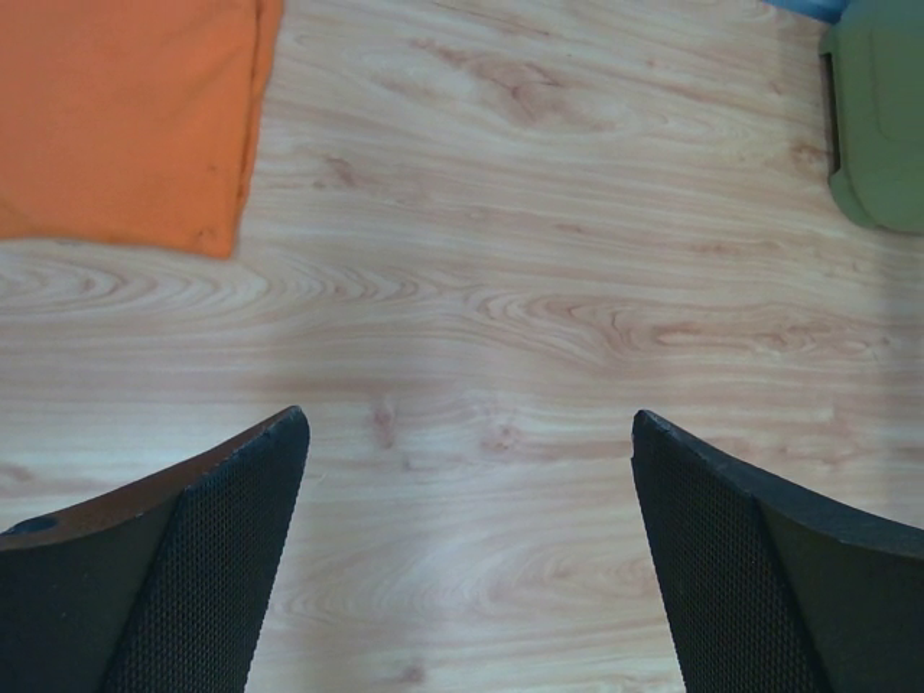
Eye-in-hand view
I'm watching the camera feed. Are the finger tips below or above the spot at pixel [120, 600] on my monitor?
In the picture, the finger tips are above the spot at pixel [120, 600].
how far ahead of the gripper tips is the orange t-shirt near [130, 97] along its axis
24 centimeters forward.
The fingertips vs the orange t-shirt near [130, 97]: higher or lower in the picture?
The fingertips are lower in the picture.
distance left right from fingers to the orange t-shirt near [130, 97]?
For the orange t-shirt near [130, 97]: 20 centimeters to the left.
